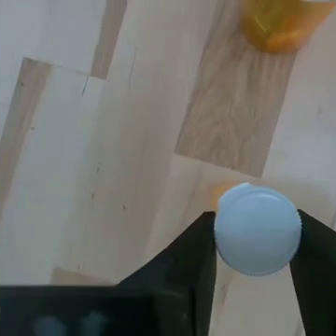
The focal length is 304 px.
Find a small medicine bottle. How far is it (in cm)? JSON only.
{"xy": [258, 230], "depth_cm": 8.8}
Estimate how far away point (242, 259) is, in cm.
8.9
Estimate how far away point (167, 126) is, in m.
0.156
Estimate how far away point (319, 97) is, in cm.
15.6
